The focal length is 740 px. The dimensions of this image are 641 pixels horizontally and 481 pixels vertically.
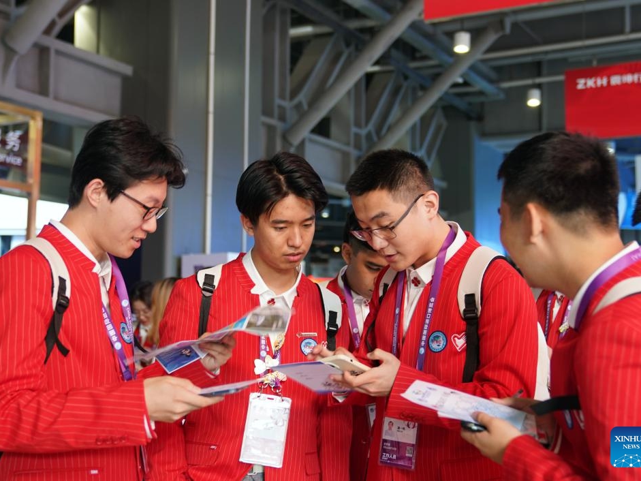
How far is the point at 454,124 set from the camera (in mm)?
16594

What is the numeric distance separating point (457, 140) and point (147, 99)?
380 inches

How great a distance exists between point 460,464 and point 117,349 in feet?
3.38

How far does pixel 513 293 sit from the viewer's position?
2.07 meters

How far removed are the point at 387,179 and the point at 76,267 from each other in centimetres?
98

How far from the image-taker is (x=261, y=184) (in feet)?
8.27

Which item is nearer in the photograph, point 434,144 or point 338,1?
point 338,1

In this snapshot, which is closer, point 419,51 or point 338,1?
point 338,1

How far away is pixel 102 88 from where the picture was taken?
8273mm

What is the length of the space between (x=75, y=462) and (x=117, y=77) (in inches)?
282

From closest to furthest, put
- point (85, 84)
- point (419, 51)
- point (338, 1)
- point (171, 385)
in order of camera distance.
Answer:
point (171, 385), point (85, 84), point (338, 1), point (419, 51)

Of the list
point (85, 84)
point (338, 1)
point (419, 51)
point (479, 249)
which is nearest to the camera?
point (479, 249)

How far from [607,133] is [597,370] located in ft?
23.4

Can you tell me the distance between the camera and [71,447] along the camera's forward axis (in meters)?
1.80

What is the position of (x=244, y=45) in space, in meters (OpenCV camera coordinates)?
(-0.93, -2.38, 9.04)

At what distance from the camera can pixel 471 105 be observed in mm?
16578

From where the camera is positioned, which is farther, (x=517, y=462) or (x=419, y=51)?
(x=419, y=51)

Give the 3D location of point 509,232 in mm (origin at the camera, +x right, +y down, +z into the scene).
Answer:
(419, -17, 1638)

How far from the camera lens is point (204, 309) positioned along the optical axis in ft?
8.03

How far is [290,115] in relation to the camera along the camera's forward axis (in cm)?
1130

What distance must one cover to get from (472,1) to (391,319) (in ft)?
8.23

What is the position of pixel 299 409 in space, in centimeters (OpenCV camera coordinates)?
(-7, 55, 240)

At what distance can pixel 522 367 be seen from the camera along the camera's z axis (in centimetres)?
202
